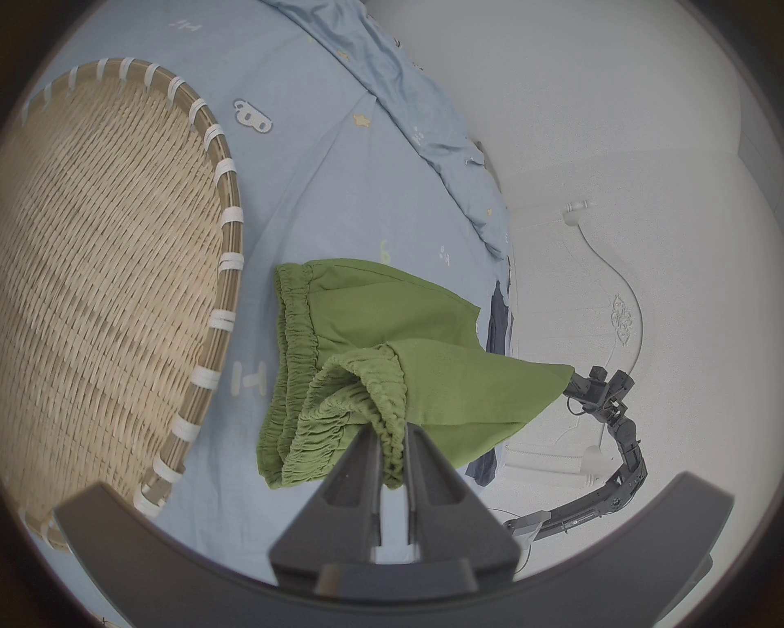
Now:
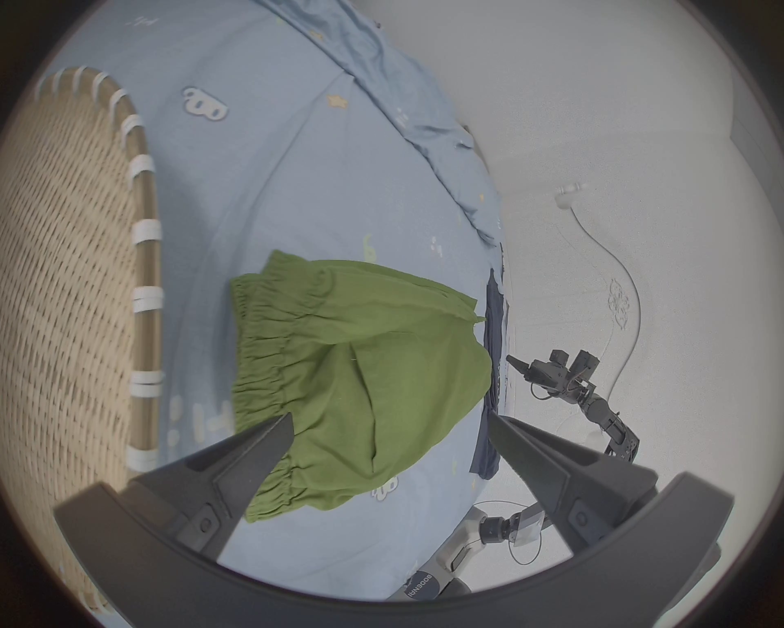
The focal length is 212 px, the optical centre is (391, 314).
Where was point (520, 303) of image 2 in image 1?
[525, 315]
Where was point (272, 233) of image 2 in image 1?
[309, 232]
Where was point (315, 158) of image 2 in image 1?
[344, 172]
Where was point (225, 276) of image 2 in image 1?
[271, 263]
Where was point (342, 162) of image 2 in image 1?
[366, 177]
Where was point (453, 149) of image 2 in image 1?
[464, 166]
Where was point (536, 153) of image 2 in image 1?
[547, 171]
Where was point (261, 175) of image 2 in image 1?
[302, 184]
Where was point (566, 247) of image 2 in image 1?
[572, 263]
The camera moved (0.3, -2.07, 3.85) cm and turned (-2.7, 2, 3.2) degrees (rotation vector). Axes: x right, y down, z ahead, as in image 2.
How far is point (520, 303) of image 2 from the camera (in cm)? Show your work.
In image 1: (525, 315)
Lens distortion: too large to triangulate
Estimated depth ~ 95.3 cm
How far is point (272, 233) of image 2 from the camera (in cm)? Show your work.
In image 1: (309, 232)
Lens distortion: too large to triangulate
Estimated depth ~ 15.6 cm
